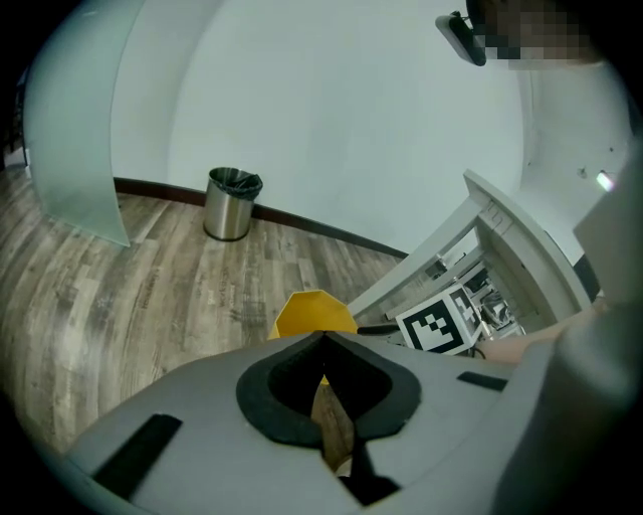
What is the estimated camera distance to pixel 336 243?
1.232m

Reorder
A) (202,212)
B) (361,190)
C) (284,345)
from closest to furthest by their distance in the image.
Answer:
(284,345)
(202,212)
(361,190)

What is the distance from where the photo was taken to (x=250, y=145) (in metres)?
0.613

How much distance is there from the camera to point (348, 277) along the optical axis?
1016 millimetres

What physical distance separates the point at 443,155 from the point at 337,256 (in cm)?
119.1

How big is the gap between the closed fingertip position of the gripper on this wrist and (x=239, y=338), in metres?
0.507

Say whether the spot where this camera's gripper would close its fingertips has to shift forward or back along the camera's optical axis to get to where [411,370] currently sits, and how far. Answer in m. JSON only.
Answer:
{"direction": "back", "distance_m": 0.059}

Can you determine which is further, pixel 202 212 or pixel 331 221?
pixel 331 221

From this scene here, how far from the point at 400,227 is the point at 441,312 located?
1.438m

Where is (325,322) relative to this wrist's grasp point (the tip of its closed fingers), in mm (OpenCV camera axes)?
(-2, 169, 363)

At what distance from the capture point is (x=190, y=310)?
0.408 m

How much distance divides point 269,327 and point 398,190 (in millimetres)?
1226

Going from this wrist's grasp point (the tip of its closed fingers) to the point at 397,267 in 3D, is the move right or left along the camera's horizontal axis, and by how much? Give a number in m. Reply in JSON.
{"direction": "right", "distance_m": 0.219}

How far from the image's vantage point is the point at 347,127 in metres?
0.659

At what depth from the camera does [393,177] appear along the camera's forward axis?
95.6cm

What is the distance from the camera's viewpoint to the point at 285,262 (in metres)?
0.808

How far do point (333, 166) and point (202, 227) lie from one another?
0.794m

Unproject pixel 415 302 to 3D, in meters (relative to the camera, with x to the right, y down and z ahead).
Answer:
(0.618, 0.317, 0.899)

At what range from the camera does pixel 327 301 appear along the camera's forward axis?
43.4 cm

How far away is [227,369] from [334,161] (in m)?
0.956

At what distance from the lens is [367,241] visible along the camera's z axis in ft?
4.714

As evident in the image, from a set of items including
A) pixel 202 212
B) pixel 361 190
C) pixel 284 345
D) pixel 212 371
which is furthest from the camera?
pixel 361 190

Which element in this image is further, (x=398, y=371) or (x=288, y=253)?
(x=288, y=253)

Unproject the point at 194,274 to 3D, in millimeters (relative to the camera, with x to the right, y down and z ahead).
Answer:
(-512, 76, 493)

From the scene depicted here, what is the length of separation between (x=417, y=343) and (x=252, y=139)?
92.7 centimetres

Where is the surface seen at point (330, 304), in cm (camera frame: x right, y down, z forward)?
(2.0, 14.7, 43.8)

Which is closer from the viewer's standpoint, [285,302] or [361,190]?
[285,302]
